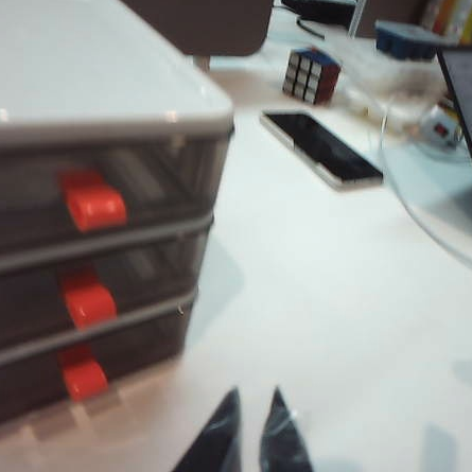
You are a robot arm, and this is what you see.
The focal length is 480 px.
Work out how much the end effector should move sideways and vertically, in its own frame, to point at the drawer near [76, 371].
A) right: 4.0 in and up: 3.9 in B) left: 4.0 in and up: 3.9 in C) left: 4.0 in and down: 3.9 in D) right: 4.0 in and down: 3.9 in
C
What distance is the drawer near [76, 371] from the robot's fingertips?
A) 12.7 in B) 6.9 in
B
